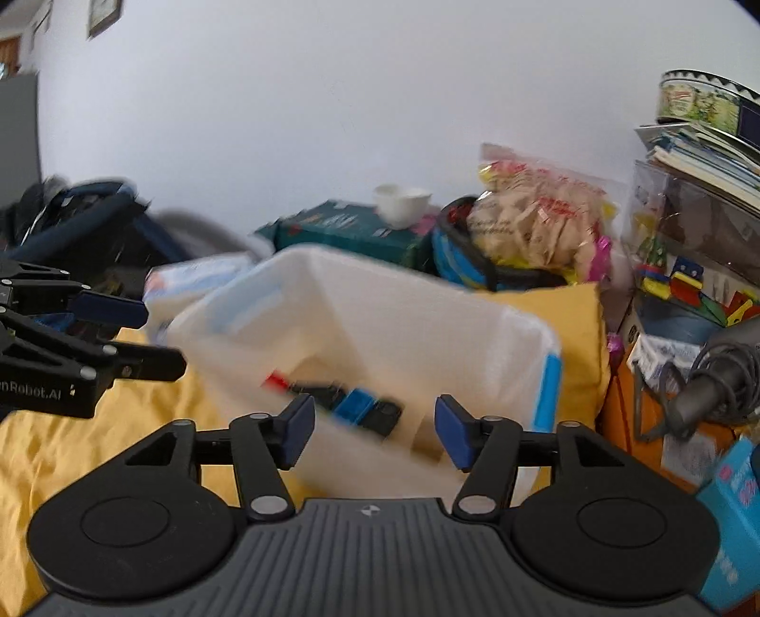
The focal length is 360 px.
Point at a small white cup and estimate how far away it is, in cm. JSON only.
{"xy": [403, 203], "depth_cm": 57.0}
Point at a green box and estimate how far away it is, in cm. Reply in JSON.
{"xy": [342, 228], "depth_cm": 60.1}
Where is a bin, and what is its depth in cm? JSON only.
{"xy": [475, 328], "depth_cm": 30.5}
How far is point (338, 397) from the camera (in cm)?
36.0
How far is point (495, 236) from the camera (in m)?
0.48
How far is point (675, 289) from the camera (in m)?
0.34
